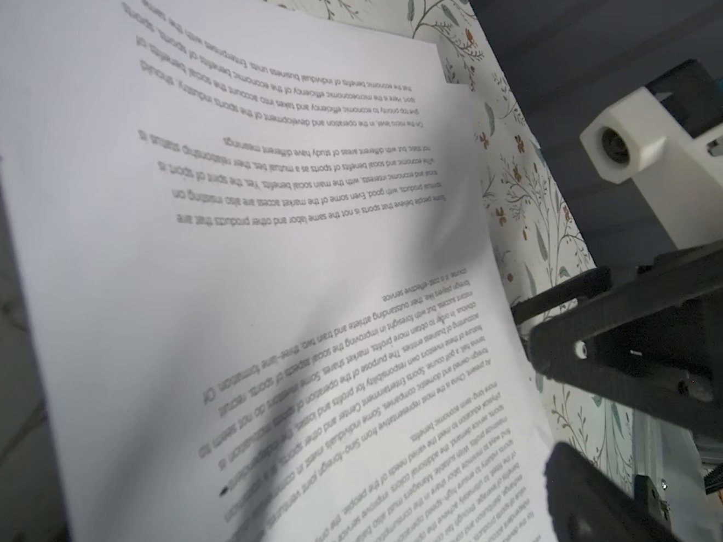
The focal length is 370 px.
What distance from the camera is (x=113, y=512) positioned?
7.3 cm

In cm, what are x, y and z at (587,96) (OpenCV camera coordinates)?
(23.0, -16.7, 36.6)

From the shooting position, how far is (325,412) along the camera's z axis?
130 millimetres

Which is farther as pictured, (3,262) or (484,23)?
(484,23)

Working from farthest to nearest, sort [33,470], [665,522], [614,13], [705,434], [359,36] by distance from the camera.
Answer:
1. [665,522]
2. [614,13]
3. [359,36]
4. [705,434]
5. [33,470]

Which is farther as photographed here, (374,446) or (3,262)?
(374,446)

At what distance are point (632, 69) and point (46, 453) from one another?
46.2 centimetres

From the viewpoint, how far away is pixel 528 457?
0.212 m

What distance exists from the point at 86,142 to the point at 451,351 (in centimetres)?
16.2

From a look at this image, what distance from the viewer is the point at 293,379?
0.408 ft

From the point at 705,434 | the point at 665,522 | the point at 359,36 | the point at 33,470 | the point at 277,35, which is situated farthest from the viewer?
the point at 665,522

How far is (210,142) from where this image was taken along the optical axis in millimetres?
119

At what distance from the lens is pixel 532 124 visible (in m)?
0.408

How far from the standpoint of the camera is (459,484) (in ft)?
0.557

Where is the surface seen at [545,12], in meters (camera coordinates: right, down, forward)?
(0.176, -0.231, 0.341)

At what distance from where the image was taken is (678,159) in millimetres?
159

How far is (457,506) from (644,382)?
0.091 metres

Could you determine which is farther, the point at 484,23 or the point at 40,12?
the point at 484,23

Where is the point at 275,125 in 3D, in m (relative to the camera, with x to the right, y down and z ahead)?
(-0.033, -0.052, 0.139)

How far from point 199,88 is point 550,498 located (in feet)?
0.498

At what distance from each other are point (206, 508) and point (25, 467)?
0.135 ft

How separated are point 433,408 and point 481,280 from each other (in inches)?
3.22

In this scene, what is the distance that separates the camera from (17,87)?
8.9 centimetres
